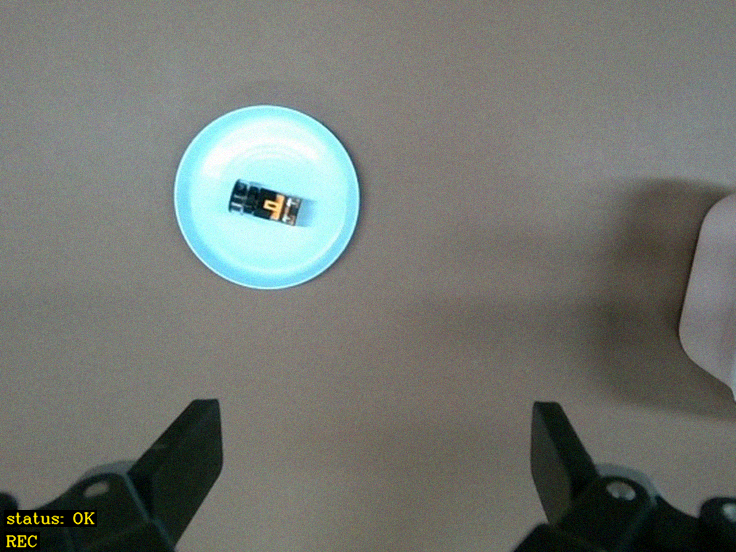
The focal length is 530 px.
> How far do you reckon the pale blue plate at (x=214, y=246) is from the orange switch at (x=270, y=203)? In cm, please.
about 8.4 centimetres
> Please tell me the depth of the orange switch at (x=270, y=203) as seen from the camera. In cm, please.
about 51.9 centimetres
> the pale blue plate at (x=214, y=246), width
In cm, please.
about 18.7 centimetres
